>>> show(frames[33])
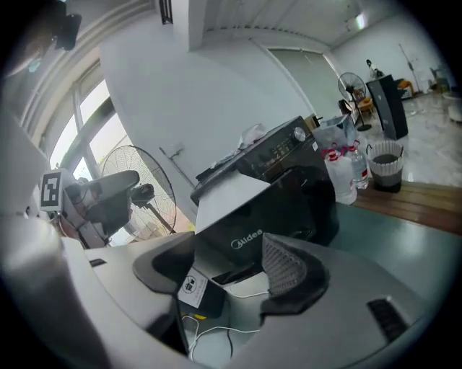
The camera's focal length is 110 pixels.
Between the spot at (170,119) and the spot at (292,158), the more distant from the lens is the spot at (170,119).
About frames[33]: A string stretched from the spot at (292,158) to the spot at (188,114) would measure 107.3 centimetres.
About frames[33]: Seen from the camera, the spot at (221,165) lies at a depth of 61.6 centimetres.
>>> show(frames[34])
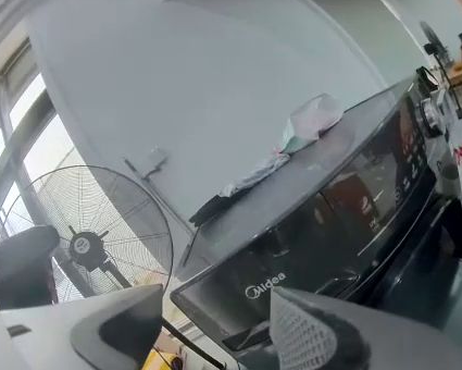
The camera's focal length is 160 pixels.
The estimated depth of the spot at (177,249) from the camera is 80.3 centimetres.
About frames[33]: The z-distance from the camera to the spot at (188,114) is 97.5 centimetres.
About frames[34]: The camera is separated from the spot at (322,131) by 37.9 centimetres.
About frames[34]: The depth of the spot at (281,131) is 95.8 centimetres.
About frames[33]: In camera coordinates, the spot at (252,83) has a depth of 109.8 centimetres.
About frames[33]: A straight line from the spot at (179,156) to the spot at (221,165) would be 61.5 centimetres long.
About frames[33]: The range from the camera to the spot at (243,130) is 112.0 centimetres.
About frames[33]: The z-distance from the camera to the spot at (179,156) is 100.0 centimetres.
